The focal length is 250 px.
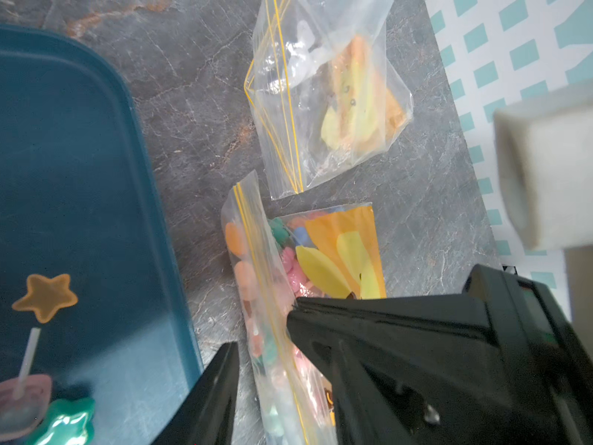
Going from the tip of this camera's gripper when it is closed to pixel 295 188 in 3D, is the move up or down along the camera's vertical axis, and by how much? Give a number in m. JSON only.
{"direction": "up", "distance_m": 0.072}

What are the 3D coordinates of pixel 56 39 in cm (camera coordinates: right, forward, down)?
(-13.0, 12.5, -9.3)

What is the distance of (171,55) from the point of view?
0.169m

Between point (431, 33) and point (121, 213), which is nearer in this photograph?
point (121, 213)

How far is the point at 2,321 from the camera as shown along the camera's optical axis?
0.105 m

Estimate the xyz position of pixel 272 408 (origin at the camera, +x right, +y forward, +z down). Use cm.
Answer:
(-1.5, 15.8, 10.8)

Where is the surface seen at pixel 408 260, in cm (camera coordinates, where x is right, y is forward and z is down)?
(13.3, 30.9, 4.2)

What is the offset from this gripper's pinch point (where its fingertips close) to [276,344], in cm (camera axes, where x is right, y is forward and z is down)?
(-0.6, 4.3, 1.5)

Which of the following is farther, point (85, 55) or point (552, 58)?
point (552, 58)

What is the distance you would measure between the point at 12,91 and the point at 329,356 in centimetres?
19.8

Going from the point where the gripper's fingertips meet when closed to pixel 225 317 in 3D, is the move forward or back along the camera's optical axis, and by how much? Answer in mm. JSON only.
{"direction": "forward", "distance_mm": 75}

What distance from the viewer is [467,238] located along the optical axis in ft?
1.354

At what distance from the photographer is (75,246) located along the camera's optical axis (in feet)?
0.406

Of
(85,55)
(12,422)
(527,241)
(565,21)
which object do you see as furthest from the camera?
(565,21)

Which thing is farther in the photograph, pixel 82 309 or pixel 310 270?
pixel 310 270

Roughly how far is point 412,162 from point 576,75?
0.278 metres

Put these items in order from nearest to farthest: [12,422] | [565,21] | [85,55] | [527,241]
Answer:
1. [527,241]
2. [12,422]
3. [85,55]
4. [565,21]

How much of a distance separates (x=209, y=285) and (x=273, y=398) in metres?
0.075

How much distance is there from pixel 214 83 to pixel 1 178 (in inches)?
5.31

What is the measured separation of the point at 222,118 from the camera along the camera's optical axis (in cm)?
18.6

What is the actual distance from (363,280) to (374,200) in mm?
99

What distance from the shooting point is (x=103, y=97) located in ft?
0.453

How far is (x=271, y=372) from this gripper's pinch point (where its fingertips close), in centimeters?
6.2

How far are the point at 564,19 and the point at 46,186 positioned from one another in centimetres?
61.6

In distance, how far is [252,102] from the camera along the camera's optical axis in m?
0.196

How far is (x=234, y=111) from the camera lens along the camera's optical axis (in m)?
0.193

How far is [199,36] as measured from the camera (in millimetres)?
182
